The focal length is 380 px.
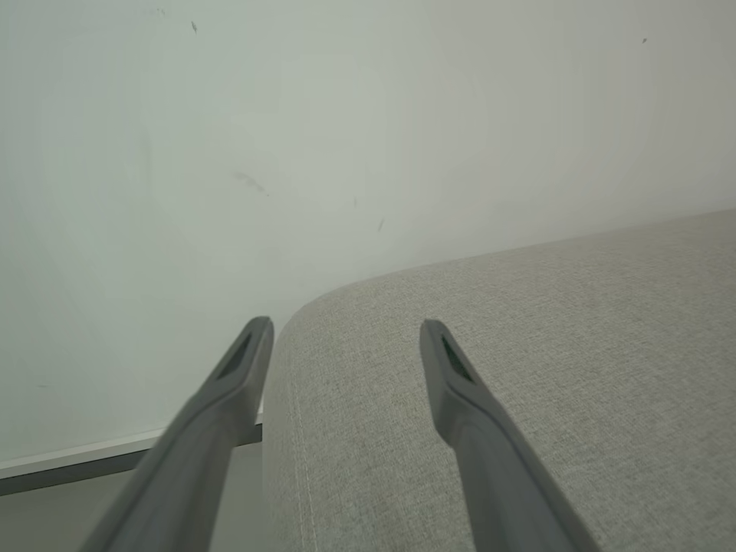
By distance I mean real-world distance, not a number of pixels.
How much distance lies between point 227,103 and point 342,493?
412mm

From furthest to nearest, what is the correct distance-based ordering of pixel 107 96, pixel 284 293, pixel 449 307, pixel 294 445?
pixel 284 293
pixel 107 96
pixel 449 307
pixel 294 445

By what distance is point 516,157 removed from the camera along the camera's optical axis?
529 mm

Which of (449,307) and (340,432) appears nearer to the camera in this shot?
(340,432)

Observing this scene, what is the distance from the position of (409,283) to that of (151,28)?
36.5 centimetres

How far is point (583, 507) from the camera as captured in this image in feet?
0.488

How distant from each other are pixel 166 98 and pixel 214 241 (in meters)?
0.166

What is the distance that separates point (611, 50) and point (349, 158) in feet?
1.194

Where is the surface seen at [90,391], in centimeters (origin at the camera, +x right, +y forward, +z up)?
(-41.0, 50.9, -16.9)

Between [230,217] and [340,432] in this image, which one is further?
[230,217]

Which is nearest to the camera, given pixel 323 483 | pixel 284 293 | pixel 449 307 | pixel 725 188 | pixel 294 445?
pixel 323 483

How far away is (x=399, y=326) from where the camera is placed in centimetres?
29.1

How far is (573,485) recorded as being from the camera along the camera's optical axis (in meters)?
0.157

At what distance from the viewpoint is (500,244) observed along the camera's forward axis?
57.9 cm

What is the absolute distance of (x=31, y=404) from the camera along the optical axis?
0.493 m

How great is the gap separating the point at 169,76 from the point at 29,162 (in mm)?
183

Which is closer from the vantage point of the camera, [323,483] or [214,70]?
[323,483]

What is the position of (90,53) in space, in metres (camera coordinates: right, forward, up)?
(-0.282, 0.371, 0.227)

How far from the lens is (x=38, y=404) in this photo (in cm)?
49.6

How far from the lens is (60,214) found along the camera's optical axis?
0.416 m

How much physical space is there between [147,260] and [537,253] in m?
0.454

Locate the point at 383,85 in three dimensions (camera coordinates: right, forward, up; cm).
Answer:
(1.6, 45.3, 22.3)

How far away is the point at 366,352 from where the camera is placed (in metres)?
0.272
